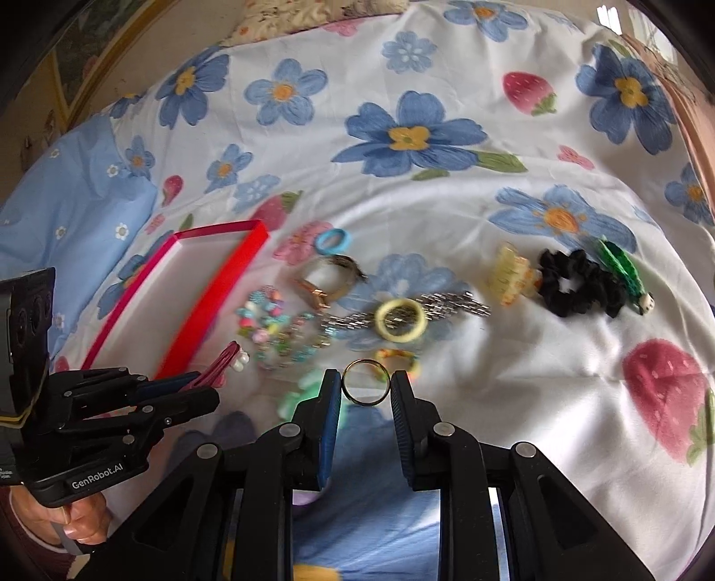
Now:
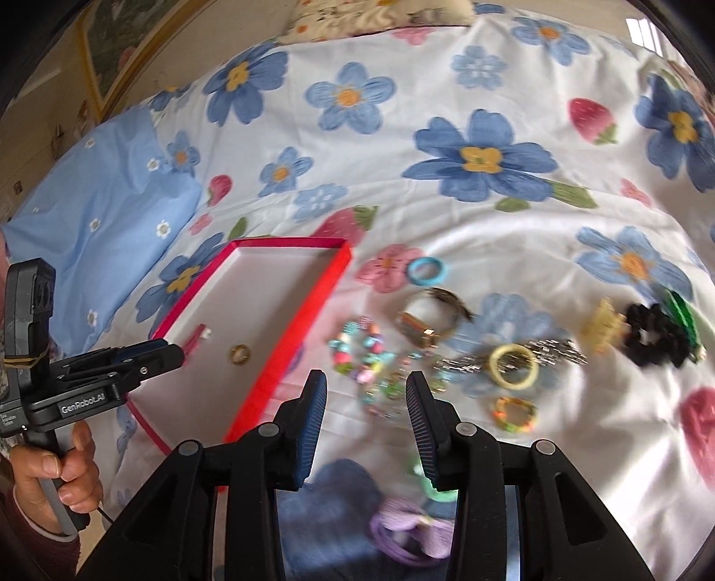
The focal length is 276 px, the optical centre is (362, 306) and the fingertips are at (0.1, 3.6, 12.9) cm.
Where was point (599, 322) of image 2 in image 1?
[500, 270]
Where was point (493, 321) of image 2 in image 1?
[388, 279]
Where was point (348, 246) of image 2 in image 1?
[265, 226]
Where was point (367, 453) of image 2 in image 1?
[254, 405]
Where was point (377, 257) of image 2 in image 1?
[293, 235]
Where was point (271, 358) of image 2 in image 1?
[182, 331]
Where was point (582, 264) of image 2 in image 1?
[496, 221]
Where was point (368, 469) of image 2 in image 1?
[252, 418]
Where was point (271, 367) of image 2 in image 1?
[181, 340]
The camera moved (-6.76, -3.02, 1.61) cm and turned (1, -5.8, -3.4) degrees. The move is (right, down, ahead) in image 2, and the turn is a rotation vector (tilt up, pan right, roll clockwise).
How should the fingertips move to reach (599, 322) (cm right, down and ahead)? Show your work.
Match in image 1: (500, 270)
Lens distortion: too large to triangulate
Estimated depth: about 16.3 cm
Right of the camera: about 19.4 cm
Down from the camera: about 1.4 cm
From the fingertips = (right, down, depth) - fingertips = (19.4, 1.4, 16.3) - (0.1, 3.6, 12.9) = (19.3, -2.2, 3.4) cm
If I closed now, would that point be between the fingertips? no
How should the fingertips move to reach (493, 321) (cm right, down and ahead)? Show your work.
Match in image 1: (388, 279)
Lens distortion: too large to triangulate
Estimated depth: about 22.3 cm
Right of the camera: about 11.5 cm
Down from the camera: about 1.3 cm
From the fingertips = (right, down, depth) - fingertips = (11.5, 1.3, 22.3) - (0.1, 3.6, 12.9) = (11.4, -2.3, 9.4) cm
If I closed now, would that point be between the fingertips? no
